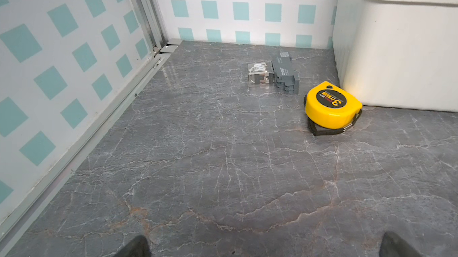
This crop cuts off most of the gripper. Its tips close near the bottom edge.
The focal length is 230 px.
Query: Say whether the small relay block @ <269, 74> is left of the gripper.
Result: Nope.
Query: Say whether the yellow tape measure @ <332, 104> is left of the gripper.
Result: Nope.
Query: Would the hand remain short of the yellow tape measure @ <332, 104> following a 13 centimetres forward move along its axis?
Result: Yep.
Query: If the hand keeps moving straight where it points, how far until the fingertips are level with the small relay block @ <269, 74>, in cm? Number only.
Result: 24.4
